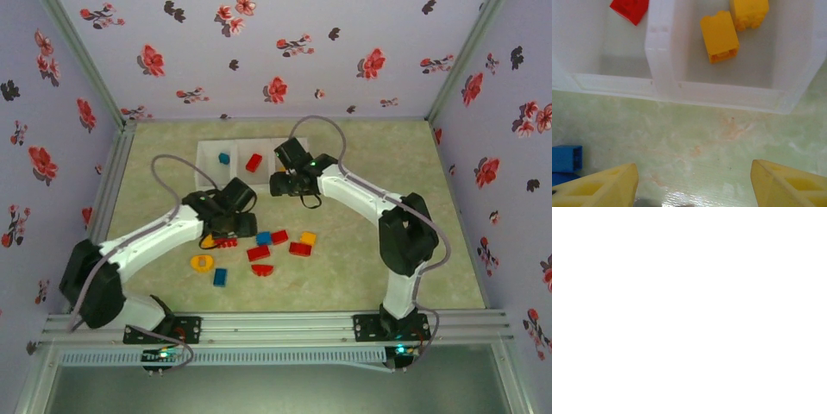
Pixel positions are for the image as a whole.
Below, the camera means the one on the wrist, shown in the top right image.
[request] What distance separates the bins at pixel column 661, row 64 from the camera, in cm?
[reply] Around 14.2 cm.
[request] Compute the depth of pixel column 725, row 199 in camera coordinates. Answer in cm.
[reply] Approximately 19.4 cm.
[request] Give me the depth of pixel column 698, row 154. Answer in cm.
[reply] The camera is 20.1 cm from pixel column 698, row 154.
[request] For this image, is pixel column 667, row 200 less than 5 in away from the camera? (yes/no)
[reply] No.
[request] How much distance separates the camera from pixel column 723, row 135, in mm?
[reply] 197 mm or so.
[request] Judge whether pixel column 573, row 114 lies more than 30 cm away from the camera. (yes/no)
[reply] No.
